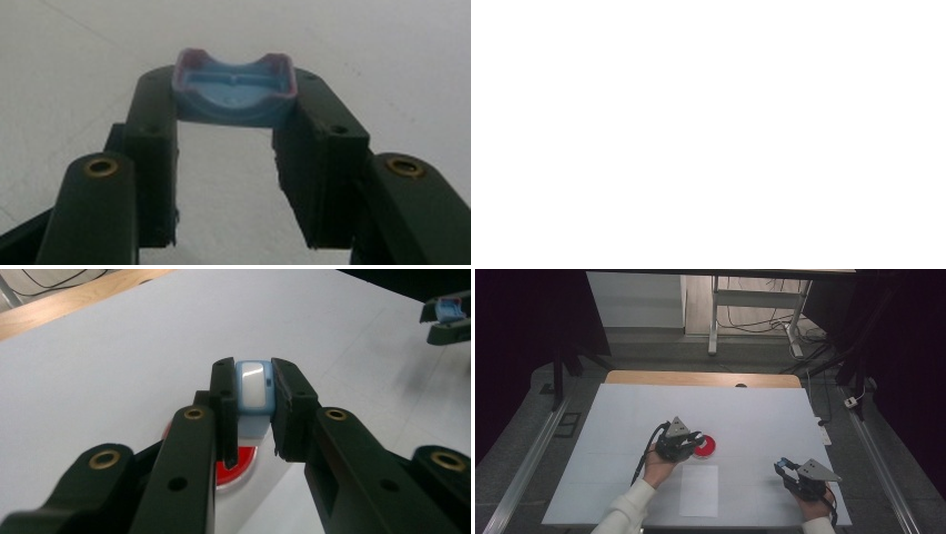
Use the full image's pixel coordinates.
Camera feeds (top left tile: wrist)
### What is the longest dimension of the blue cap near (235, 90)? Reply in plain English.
The physical length of the blue cap near (235, 90) comes to roughly 2.4 cm.

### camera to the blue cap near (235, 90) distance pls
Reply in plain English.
From the viewpoint of this photo, the blue cap near (235, 90) is 8.1 cm away.

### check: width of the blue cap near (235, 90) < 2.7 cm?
yep

